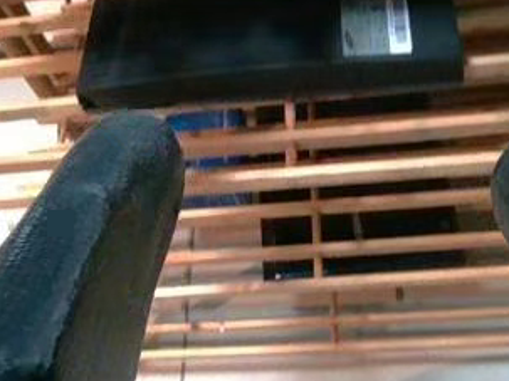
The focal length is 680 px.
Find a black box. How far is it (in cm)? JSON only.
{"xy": [271, 29], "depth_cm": 44.4}
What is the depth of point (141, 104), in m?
0.456
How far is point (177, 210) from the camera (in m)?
0.101
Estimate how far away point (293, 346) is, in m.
0.790
